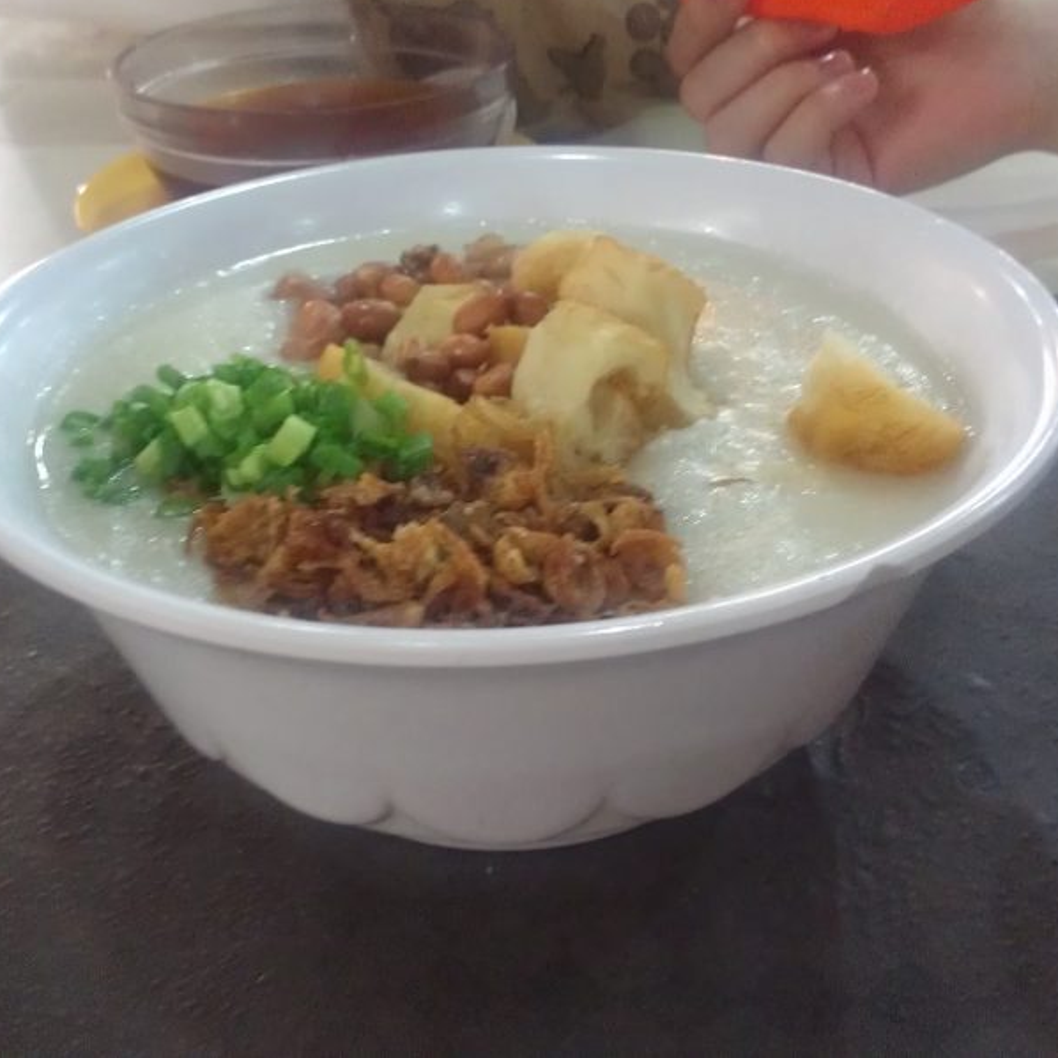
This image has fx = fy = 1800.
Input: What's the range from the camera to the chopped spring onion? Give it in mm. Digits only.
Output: 319
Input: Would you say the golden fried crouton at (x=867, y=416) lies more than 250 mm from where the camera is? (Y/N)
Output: Y
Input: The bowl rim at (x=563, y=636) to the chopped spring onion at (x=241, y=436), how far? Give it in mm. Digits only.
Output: 95
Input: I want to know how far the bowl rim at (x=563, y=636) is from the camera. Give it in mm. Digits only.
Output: 247
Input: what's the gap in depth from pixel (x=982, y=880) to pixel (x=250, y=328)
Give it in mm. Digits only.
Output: 94
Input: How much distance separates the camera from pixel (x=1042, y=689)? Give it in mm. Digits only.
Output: 334
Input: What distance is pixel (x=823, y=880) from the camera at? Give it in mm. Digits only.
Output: 293
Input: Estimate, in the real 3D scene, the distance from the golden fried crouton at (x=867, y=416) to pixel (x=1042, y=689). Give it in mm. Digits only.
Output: 66
